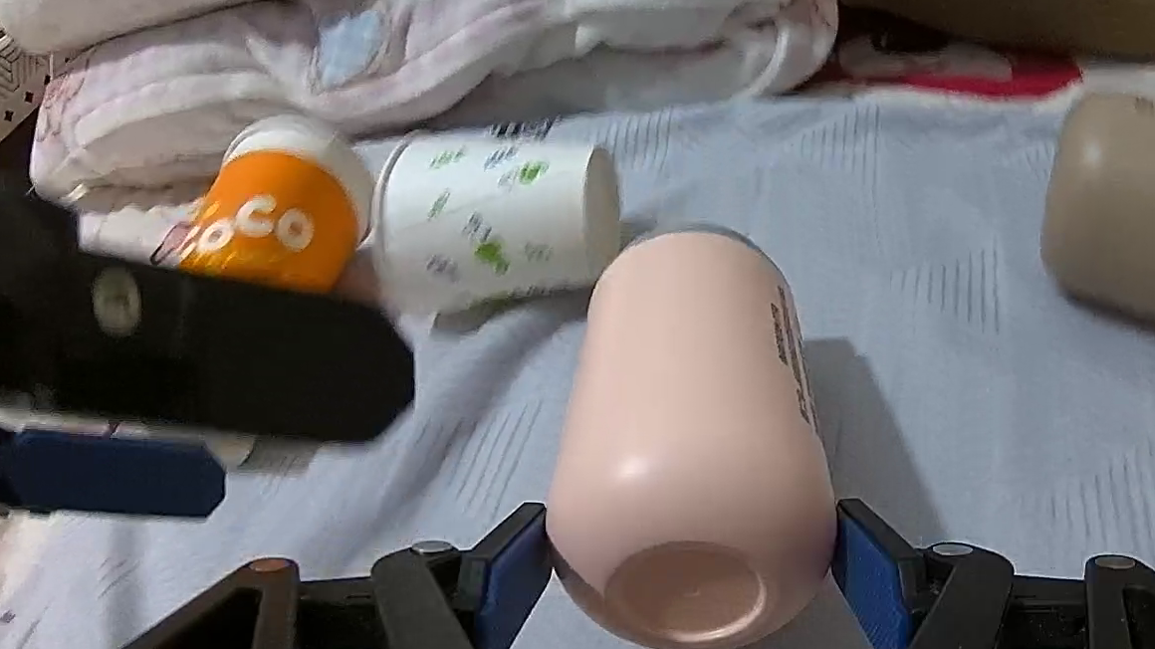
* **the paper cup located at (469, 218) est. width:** 6.0 centimetres
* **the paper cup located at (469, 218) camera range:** 25.4 centimetres
